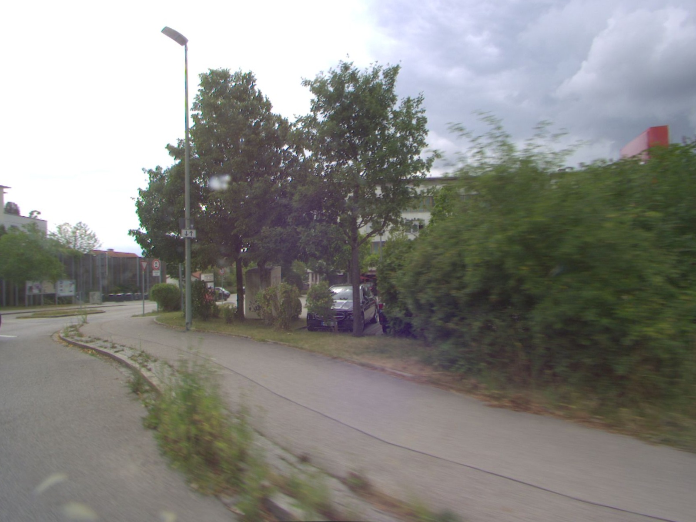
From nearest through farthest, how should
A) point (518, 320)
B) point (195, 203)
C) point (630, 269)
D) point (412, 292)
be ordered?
point (630, 269), point (518, 320), point (412, 292), point (195, 203)

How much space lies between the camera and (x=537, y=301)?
5371 millimetres

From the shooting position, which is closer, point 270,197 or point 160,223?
point 270,197

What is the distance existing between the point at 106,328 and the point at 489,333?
12319mm

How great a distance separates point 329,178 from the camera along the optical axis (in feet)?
40.1

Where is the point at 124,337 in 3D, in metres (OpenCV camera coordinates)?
(-5.79, 1.89, 10.68)

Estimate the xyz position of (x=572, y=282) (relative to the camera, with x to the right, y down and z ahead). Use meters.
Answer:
(2.12, 0.20, 4.18)

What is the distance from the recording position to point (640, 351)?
4.36 m

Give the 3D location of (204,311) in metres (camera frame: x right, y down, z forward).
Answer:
(-5.10, 1.72, 14.79)

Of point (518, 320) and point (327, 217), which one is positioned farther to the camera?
point (327, 217)

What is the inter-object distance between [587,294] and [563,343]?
732 mm

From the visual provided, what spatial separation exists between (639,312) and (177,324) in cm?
1205

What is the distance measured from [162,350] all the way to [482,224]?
21.7 feet

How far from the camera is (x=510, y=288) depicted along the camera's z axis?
526 cm

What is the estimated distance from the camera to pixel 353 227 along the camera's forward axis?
472 inches

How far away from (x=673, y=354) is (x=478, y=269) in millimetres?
1809

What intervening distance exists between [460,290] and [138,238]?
12.2m

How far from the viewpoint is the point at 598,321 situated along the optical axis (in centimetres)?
400

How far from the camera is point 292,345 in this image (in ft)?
27.9

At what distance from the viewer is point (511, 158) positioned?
4.52 metres

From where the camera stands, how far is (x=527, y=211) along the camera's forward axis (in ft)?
14.6

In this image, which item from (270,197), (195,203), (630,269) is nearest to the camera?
(630,269)

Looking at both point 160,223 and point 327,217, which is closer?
point 327,217
